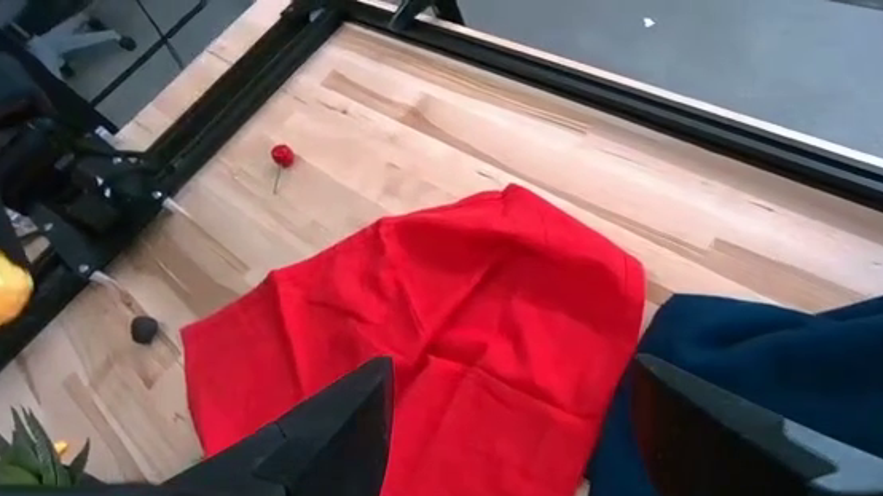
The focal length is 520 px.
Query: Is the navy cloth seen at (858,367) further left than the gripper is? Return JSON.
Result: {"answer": false}
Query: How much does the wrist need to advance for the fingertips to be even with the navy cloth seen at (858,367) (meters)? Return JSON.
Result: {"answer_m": 0.171}
